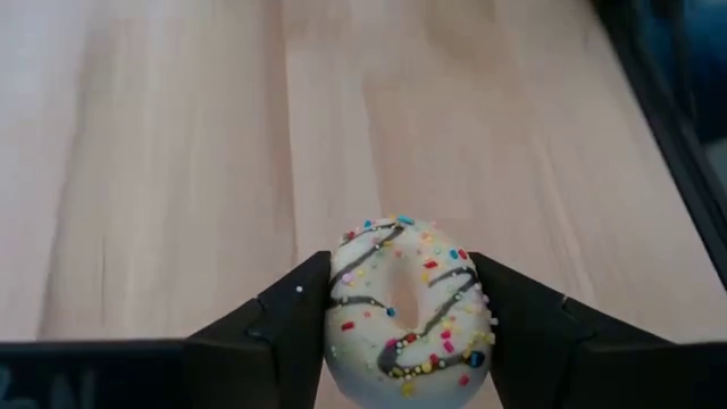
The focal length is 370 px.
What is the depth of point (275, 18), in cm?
24.0
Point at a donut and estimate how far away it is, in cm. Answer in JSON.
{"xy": [412, 364], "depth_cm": 7.9}
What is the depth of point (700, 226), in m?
0.176
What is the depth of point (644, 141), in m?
0.193
